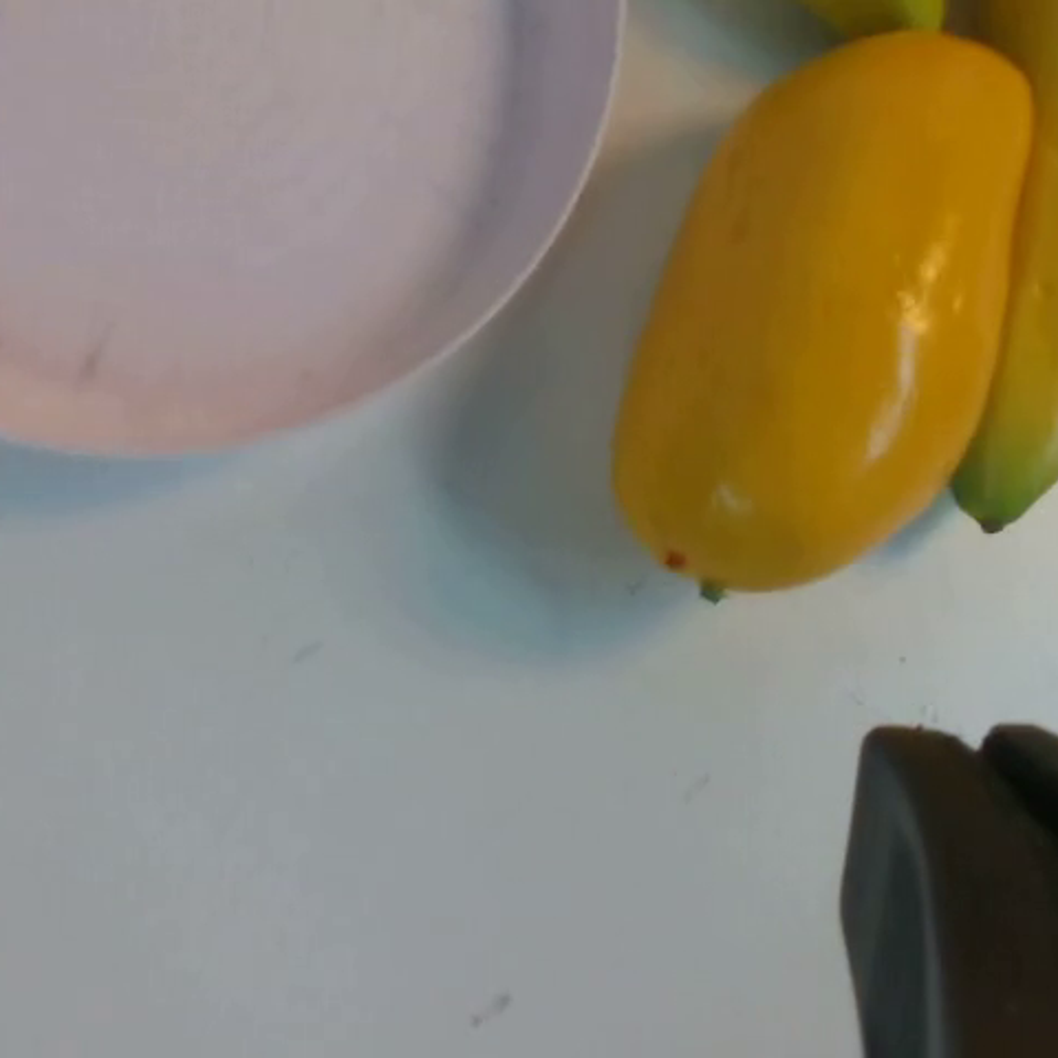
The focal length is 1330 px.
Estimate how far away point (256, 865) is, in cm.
25.5
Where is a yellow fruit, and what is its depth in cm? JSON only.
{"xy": [814, 364], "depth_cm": 22.7}
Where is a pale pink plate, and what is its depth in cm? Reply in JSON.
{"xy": [84, 225], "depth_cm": 26.1}
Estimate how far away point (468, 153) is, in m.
0.279
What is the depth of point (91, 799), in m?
0.250
